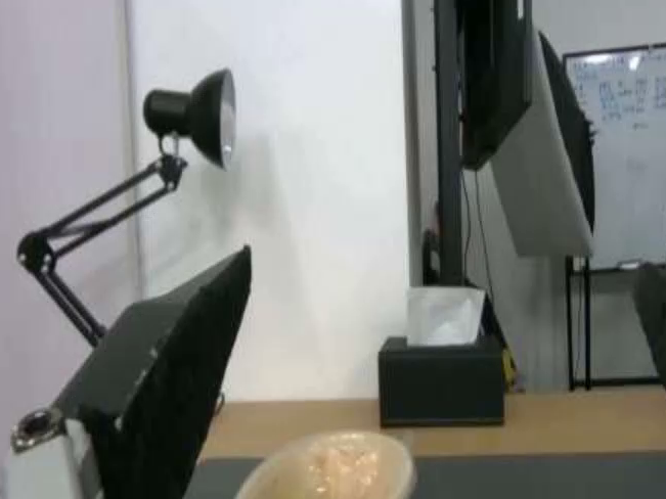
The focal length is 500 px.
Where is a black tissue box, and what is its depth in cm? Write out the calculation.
Position in the image: (432, 387)
Endpoints: (379, 382), (503, 382)
Span in the image = 503 - 379 = 124 px
Actual span ≈ 19.6 cm
Distance = focal length · actual span / span in the image = 500 · 19.6 / 124 = 79.0 cm
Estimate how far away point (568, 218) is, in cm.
186.0
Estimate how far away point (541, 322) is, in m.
2.970
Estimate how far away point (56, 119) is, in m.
0.957
